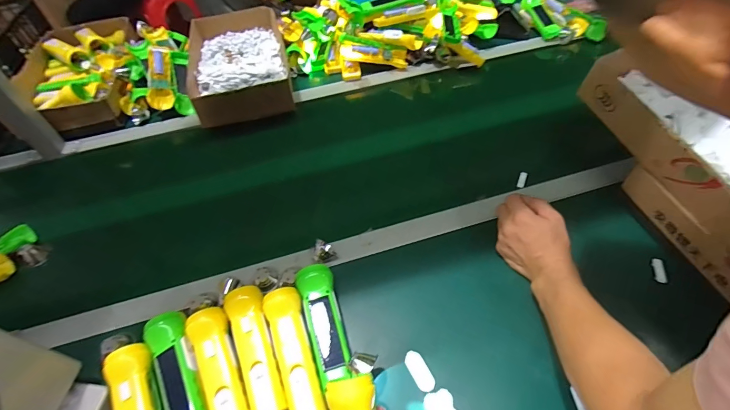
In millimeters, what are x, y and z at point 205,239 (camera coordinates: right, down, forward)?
(-370, 80, 857)

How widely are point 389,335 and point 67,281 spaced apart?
61.1 centimetres

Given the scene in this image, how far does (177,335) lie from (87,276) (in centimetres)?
37.4

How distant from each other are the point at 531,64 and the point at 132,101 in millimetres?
1013

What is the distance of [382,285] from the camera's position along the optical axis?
1.813 feet

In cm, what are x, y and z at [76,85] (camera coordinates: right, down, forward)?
(-64.7, -26.9, 82.1)

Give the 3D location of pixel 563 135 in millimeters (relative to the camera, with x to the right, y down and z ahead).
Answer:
(584, -204, 1065)

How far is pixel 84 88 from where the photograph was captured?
85.2cm

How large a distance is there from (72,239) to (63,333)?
0.194m

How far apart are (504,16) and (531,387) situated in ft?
2.953

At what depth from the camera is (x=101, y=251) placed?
693 mm

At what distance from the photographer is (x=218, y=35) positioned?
1.059 m

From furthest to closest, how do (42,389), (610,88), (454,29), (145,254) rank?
(454,29), (145,254), (610,88), (42,389)

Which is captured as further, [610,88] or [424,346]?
[610,88]

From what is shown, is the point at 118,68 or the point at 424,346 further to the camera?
the point at 118,68

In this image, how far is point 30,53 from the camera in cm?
104.6

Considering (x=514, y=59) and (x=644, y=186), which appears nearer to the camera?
(x=644, y=186)

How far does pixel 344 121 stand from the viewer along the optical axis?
1.007 m

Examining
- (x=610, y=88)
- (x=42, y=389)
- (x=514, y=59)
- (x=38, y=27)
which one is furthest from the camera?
(x=38, y=27)

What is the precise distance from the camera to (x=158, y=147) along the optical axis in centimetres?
89.2

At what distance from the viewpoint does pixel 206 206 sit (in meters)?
0.827

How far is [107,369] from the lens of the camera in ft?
1.465

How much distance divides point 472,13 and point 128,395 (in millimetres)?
1146
